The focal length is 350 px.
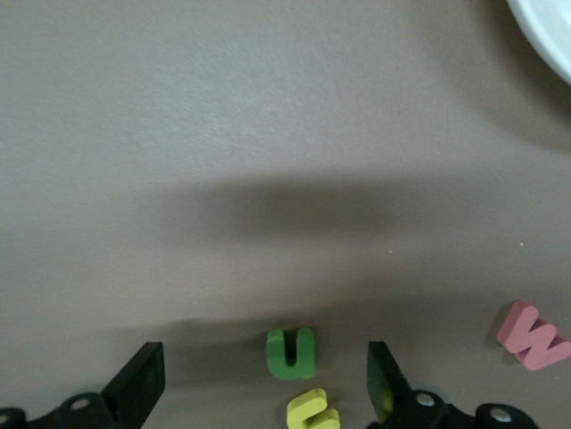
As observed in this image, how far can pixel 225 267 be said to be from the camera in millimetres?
168

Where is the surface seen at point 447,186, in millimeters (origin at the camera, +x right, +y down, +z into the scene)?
(75, -15, 162)

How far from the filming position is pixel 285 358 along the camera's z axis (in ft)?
0.56

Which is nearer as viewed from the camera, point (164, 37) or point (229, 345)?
point (164, 37)

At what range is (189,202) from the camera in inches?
6.39

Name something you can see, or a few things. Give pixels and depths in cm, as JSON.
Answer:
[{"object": "yellow letter", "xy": [313, 410], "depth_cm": 17.5}]

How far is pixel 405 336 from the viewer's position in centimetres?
17.5

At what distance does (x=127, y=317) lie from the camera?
172mm

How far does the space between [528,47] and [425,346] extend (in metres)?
0.15

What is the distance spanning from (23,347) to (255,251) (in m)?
0.13

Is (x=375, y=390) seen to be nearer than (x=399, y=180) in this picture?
Yes

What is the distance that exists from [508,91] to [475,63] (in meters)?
0.02

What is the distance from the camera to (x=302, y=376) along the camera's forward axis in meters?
0.17

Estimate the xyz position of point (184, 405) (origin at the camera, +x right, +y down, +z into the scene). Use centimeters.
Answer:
(-5.5, 9.8, 18.0)

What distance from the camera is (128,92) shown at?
0.15 metres

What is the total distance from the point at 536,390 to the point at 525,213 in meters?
0.10

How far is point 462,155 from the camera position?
0.525 ft

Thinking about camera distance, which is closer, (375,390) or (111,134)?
(375,390)
